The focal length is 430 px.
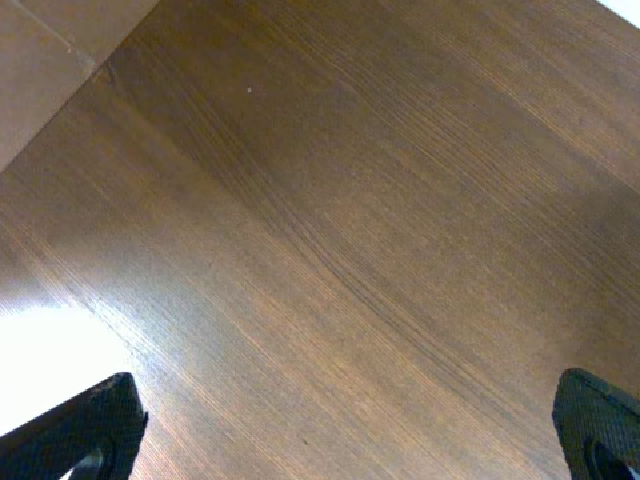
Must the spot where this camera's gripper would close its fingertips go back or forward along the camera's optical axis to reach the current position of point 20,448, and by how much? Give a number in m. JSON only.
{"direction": "back", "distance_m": 0.028}

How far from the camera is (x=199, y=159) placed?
50.1 cm

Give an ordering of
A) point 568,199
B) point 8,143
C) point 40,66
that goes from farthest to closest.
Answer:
point 8,143
point 40,66
point 568,199

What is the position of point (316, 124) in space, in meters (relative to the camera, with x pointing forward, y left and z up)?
(0.483, 0.003, 0.128)

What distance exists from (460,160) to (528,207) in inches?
3.36

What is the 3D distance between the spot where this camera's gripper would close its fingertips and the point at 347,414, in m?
0.37

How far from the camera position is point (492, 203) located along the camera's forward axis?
1.438ft

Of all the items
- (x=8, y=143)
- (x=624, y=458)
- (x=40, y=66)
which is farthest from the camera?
(x=8, y=143)

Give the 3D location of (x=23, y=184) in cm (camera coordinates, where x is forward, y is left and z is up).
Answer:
(53.4, 34.8, 6.5)

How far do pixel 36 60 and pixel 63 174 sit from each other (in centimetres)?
12.3

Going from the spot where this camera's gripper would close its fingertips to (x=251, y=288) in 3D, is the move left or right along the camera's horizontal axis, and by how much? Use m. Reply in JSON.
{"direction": "left", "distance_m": 0.079}

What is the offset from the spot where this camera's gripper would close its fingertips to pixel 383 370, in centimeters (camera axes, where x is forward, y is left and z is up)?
(33.9, -5.8, -9.7)

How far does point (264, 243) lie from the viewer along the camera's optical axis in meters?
0.47

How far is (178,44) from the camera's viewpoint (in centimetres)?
52.7

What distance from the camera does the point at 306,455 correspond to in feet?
1.43

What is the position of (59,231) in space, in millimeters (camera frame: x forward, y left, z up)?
(518, 298, 10)

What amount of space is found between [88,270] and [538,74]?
1.776 feet

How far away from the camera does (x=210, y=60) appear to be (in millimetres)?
517

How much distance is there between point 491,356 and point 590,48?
0.35 m

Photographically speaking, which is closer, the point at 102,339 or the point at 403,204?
the point at 403,204

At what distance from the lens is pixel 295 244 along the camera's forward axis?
0.47 m

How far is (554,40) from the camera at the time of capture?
0.45 metres

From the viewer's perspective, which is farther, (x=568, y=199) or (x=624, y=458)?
(x=568, y=199)

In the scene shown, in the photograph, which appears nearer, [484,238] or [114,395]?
[114,395]

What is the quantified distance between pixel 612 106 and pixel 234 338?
469mm

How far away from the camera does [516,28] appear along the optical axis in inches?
18.14

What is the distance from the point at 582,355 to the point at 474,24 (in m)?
0.37
